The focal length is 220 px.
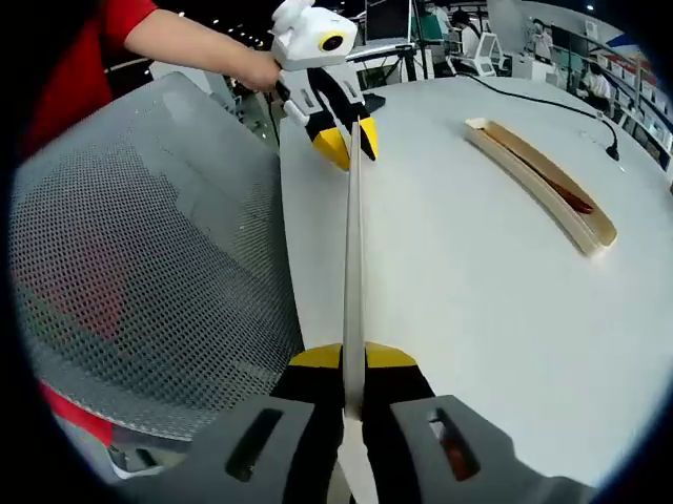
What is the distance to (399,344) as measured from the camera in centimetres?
13.2

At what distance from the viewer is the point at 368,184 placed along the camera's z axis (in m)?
0.24

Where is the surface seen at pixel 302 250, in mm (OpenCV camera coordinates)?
(-43, 5, 208)

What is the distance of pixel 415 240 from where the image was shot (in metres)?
0.18

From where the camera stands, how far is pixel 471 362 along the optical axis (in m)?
0.11

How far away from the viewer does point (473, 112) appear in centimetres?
31.0

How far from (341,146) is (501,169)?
0.19m

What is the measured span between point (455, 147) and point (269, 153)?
33.7cm

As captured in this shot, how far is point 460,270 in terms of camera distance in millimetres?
153

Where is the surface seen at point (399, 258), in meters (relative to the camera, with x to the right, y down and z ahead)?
(0.041, 0.011, 0.174)

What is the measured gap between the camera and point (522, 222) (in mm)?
158

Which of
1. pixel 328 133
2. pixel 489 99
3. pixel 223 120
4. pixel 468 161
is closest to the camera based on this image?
pixel 328 133

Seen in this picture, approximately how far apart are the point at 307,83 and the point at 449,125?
0.23 meters

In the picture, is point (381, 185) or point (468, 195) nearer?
point (468, 195)

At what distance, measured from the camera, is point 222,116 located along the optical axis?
30.7cm

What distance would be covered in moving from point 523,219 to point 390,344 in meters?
0.16

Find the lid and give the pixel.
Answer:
[351, 263]

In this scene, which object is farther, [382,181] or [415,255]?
[382,181]
